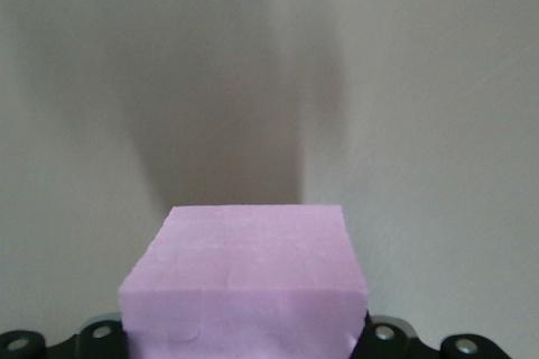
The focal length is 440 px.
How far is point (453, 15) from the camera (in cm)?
19.6
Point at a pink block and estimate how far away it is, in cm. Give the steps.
Pixel: (244, 300)
Endpoints: (121, 306), (365, 306)
Size in the image = 365 − 121 = 244 px
Real size ≈ 6.2 cm
Distance from the camera = focal length × real size ÷ size in the image = 440 × 6.2 ÷ 244 = 11.2 cm
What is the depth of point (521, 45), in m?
0.200
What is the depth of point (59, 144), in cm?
20.3
